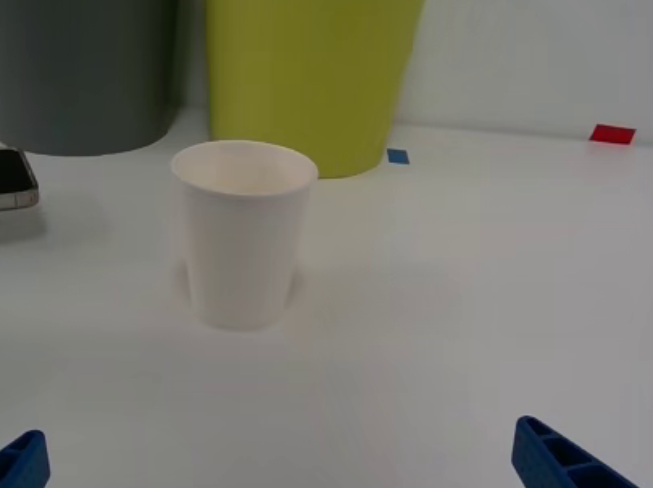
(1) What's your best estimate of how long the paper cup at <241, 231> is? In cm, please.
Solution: 10.1 cm.
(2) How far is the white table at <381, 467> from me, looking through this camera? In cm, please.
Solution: 25.8 cm.
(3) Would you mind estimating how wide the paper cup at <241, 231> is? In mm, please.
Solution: 57 mm.
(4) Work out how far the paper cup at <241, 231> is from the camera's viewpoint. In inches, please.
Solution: 11.5 in.
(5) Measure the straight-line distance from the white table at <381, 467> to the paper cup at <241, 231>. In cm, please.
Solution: 11.9 cm.
